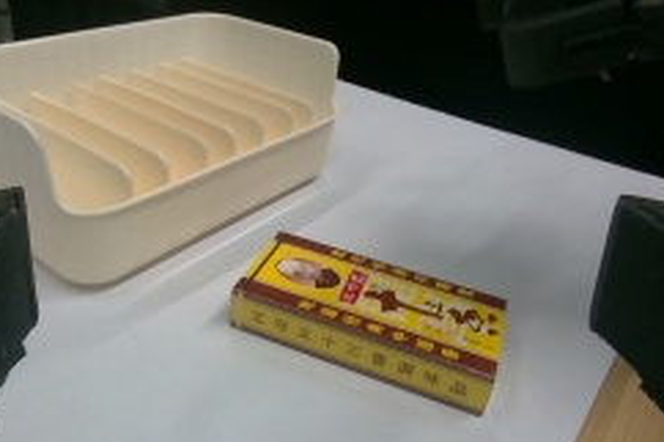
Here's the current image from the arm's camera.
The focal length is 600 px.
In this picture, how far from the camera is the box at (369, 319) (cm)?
26.6 centimeters
